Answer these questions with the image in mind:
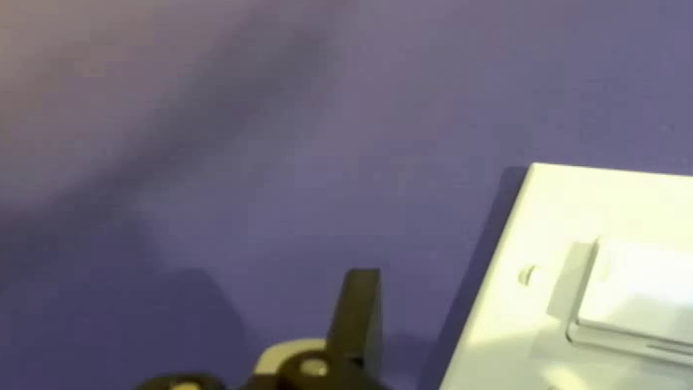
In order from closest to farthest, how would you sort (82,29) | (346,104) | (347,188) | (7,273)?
(347,188) < (346,104) < (7,273) < (82,29)

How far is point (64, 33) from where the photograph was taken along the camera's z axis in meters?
0.468

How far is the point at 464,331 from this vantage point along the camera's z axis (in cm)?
19.3

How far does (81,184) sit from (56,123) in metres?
0.065

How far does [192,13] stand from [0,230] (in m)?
0.149

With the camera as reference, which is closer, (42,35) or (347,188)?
(347,188)

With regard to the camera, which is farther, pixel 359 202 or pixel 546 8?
pixel 546 8

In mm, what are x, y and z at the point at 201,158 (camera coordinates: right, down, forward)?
(-59, -15, 310)

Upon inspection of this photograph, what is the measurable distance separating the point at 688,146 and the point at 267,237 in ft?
0.469

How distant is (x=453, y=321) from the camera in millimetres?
201

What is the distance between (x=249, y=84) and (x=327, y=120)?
60mm

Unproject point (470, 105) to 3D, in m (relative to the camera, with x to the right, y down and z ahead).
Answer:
(0.045, -0.032, 0.258)

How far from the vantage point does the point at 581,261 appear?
18.8 centimetres

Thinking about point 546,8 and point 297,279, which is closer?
point 297,279

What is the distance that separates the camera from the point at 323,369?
0.376ft

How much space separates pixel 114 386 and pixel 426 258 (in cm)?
11.2

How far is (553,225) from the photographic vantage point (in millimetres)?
200

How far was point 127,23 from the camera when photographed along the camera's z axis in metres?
0.438

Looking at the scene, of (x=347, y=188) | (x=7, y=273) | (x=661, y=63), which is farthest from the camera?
(x=7, y=273)

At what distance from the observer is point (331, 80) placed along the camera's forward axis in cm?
30.8

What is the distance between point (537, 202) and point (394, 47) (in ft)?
0.395

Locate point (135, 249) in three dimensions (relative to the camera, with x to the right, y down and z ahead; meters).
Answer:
(-0.079, 0.021, 0.290)

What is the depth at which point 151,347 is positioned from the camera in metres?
0.251
